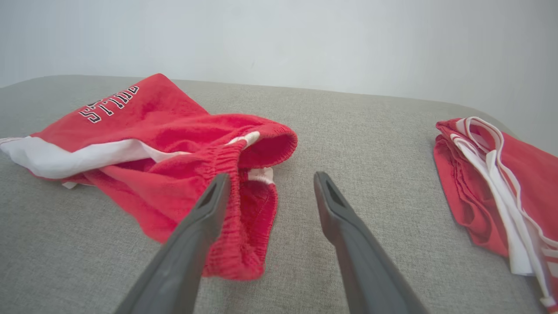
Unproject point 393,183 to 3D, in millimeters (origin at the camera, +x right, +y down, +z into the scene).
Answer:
(108, 9, 201)

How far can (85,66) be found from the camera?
61.1cm

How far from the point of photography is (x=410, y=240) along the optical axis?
161 millimetres

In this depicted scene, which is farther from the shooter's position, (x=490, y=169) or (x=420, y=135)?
(x=420, y=135)

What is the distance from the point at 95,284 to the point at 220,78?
54.9 centimetres

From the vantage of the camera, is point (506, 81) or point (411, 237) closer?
point (411, 237)

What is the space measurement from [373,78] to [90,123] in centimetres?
54.2

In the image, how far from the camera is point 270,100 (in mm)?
332

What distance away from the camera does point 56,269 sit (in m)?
0.141

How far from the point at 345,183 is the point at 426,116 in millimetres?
216

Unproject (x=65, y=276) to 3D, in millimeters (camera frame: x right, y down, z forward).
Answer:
(-146, 70, 138)

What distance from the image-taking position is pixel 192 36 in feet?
1.719

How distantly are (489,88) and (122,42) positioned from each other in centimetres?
92.5

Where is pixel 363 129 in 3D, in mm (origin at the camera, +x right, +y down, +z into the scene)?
(106, -57, 271)

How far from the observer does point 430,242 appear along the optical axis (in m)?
0.159

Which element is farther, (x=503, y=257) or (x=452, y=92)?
(x=452, y=92)

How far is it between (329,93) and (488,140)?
9.37 inches

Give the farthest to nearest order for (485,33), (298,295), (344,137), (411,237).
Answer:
(485,33) > (344,137) > (411,237) > (298,295)

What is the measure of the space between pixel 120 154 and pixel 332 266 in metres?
0.185

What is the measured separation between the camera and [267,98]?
34.2 centimetres

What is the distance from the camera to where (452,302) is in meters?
0.132

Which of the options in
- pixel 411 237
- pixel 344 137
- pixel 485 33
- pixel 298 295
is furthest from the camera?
pixel 485 33

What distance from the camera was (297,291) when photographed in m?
0.138
